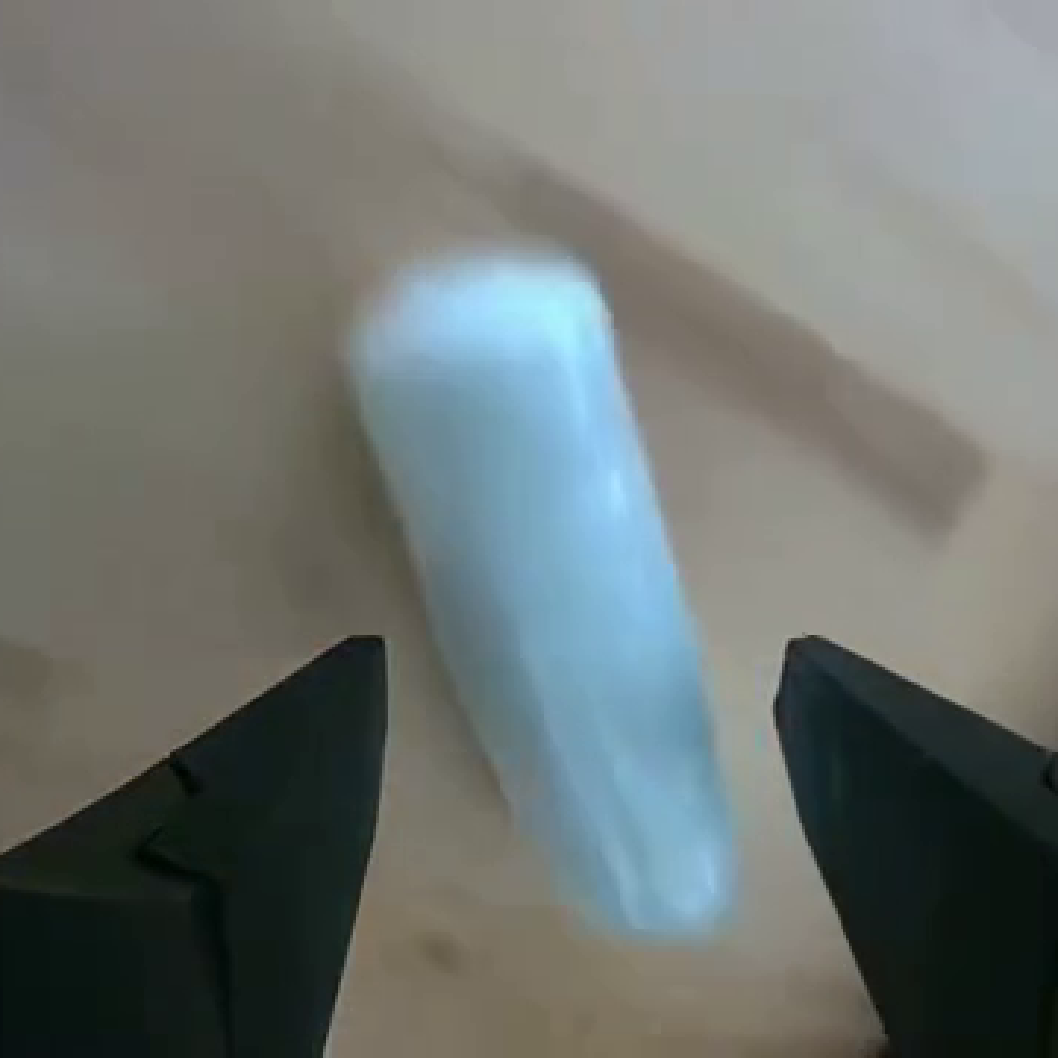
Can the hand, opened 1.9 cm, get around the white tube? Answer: no
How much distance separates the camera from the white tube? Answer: 11.1 cm
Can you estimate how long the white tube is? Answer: 8.7 cm
